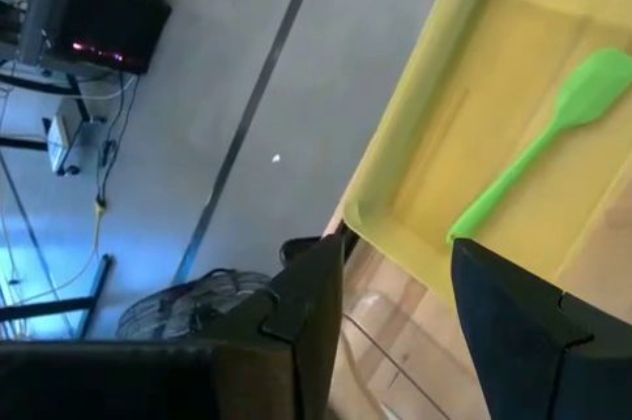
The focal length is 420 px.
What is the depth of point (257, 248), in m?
1.89
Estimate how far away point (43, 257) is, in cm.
342.0
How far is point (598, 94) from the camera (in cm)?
32.3
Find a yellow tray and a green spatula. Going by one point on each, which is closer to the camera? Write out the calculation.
Yellow tray: pixel (528, 13), depth ≈ 36.5 cm
Green spatula: pixel (609, 72), depth ≈ 31.9 cm
Depths: 31.9 < 36.5
Closer to the camera: green spatula
